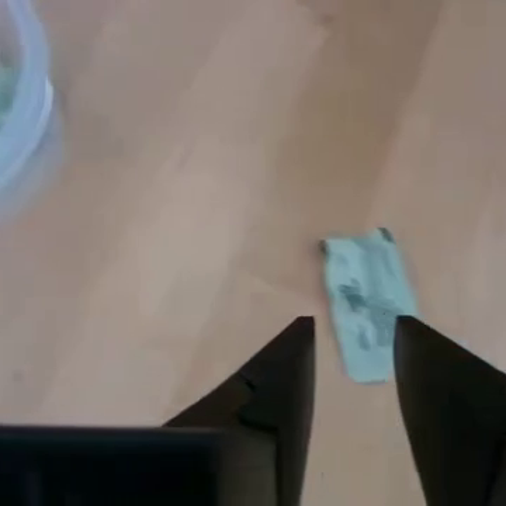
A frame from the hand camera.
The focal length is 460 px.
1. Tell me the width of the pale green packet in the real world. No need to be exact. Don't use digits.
four centimetres
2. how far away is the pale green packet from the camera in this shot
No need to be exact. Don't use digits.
nineteen centimetres
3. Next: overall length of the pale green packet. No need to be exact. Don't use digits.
six centimetres
